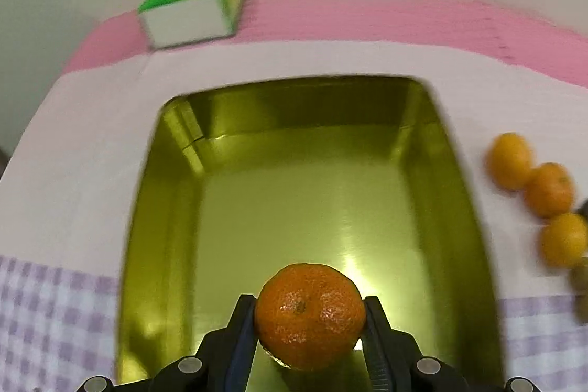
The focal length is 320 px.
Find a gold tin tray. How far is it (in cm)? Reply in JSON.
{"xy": [148, 284], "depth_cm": 14.7}
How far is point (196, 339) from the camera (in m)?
0.16
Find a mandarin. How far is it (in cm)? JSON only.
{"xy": [308, 314], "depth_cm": 9.7}
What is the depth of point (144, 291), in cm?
14.3
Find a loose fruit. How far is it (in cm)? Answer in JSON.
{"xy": [563, 239], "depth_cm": 15.2}
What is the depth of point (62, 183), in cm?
21.6
